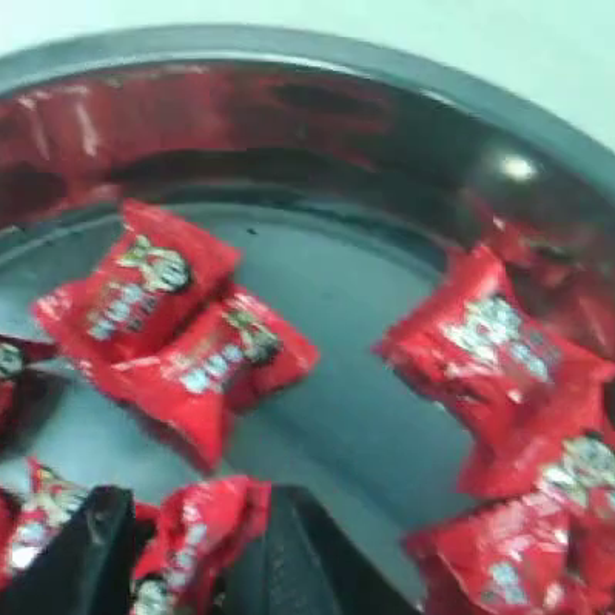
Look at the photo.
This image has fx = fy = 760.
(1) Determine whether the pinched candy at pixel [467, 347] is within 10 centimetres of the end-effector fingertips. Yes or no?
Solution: yes
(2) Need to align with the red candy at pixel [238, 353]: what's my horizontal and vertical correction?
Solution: right 0.7 centimetres / up 1.5 centimetres
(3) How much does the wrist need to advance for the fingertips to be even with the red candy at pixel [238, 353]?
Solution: 4.4 centimetres
